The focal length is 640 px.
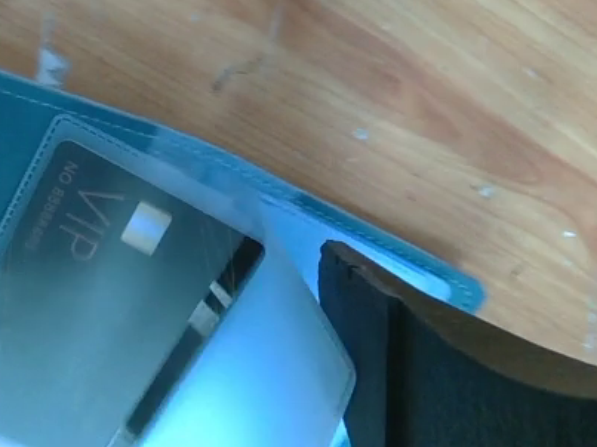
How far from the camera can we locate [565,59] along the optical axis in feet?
0.57

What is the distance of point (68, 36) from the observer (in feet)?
0.47

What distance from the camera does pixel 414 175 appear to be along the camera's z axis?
17.9 cm

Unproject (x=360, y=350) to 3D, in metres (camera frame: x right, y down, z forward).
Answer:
(0.011, 0.023, 0.125)

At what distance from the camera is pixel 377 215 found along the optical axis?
18.2 cm

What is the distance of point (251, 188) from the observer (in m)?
0.16

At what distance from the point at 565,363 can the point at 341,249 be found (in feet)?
0.19

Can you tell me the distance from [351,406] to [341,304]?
20 millimetres

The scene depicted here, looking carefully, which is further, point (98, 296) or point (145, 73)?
point (145, 73)

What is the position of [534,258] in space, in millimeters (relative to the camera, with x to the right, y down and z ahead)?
(65, 9, 198)

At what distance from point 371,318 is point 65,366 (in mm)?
66

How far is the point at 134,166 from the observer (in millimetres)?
127

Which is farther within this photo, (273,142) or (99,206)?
(273,142)

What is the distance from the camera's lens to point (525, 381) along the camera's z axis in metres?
0.08

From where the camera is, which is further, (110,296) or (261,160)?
(261,160)

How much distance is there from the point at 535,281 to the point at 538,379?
130 millimetres

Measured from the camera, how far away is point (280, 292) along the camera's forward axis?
5.26 inches
